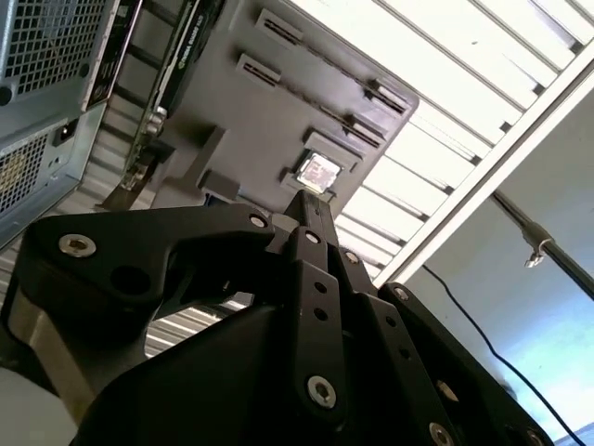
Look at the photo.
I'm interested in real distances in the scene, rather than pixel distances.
how far away is point x=210, y=32 from point x=386, y=144
Roughly is fine. Answer in a sentence.
Answer: Taking depth into account, point x=386, y=144 and point x=210, y=32 are 18 cm apart.
What's the depth to point x=545, y=44? Roughly is fine. Answer in a sentence.
Answer: Point x=545, y=44 sits 31 cm from the camera.
How far is point x=330, y=158 from where the picture was taken? Roughly is fine. Answer in a sentence.
Answer: Seen from the camera, point x=330, y=158 lies at a depth of 35 cm.
Compare point x=210, y=32 with point x=533, y=282: which one is closer to the camera? Answer in a sentence.
Answer: From the camera's viewpoint, the closer of point x=210, y=32 and point x=533, y=282 is point x=210, y=32.
Let me check the distance from point x=533, y=282 to point x=44, y=68. Roughly is fine. Answer in a sentence.
Answer: As the crow flies, point x=533, y=282 to point x=44, y=68 is 179 cm.
From this vantage point, how far off is point x=342, y=97? Roughly is fine. Answer in a sentence.
Answer: Along the camera's viewing axis, point x=342, y=97 is 33 cm out.
Assess if point x=44, y=68 is at a larger distance from the camera than point x=386, y=144. Return a boolean.
Answer: False
How far are point x=342, y=97 and point x=330, y=158 from each other? Roughly is fine. Answer in a sentence.
Answer: Point x=342, y=97 and point x=330, y=158 sit about 6 cm from each other.
